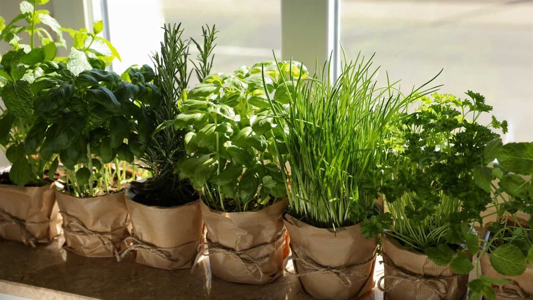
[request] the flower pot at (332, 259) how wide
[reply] about 11.6 centimetres
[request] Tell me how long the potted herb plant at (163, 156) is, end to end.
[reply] about 35.6 centimetres
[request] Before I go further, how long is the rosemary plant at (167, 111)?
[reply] about 26.5 centimetres
